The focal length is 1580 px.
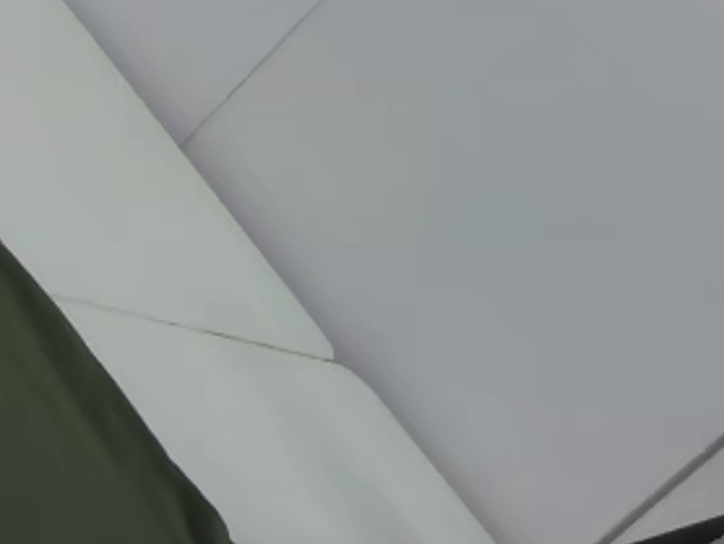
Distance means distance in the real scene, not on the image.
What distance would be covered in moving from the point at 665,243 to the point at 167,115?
1.127 ft

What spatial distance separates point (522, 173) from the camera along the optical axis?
3.128 ft

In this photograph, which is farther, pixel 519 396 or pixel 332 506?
pixel 519 396

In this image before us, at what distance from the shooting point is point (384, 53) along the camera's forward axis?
3.277 ft

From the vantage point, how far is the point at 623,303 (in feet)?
3.014

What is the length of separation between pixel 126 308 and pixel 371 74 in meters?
0.318

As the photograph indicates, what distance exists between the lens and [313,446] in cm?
80.4

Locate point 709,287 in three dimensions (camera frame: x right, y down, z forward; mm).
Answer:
(189, 8, 901)

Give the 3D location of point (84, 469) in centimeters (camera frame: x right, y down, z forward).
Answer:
(-10.2, 7.3, 57.9)

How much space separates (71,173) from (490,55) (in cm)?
28.1

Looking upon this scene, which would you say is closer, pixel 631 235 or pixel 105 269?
pixel 105 269

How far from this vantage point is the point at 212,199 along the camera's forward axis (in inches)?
39.98

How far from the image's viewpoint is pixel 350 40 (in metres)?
1.010

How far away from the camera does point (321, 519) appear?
73.7cm

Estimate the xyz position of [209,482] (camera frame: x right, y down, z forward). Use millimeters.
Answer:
(-63, 88, 663)

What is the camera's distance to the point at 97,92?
998 millimetres

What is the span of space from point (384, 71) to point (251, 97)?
9.5 cm

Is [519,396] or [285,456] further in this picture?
[519,396]

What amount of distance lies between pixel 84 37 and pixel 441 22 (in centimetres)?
25.7

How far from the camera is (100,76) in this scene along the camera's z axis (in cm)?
103.2

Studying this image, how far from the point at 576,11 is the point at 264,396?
31.5 cm
